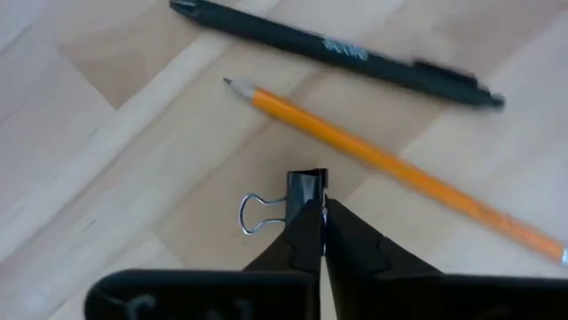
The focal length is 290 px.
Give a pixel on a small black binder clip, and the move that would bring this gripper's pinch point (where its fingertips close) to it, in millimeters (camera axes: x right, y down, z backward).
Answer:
[307,186], offset (-2, -10, -7)

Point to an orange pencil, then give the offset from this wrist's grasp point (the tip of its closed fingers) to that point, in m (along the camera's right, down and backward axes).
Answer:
(390, 164), offset (0.035, -0.018, -0.017)

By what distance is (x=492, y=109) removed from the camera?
0.13 meters

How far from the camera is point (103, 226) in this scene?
0.12 meters

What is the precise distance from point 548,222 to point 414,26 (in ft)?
0.39

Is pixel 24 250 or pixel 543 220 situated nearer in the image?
pixel 24 250

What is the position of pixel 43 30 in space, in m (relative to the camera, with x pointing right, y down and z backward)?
(-0.096, -0.052, -0.112)

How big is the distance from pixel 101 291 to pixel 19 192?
12.1 centimetres

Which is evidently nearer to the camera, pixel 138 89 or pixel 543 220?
pixel 138 89

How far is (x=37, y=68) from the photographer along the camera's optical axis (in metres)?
0.11

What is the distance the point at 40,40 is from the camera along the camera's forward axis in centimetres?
11.3

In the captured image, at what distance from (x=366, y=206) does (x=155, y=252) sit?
9.6 cm

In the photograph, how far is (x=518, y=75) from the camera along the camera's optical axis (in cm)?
13.2

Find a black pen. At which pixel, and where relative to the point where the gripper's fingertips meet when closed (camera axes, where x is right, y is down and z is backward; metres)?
(337, 49), offset (0.010, -0.065, -0.006)

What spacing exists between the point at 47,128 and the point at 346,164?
126 millimetres

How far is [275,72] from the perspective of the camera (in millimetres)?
122

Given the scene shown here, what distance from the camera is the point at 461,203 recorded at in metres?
0.13

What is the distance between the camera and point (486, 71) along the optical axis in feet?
0.43

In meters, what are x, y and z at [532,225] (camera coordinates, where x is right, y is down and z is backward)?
(0.122, 0.031, -0.141)
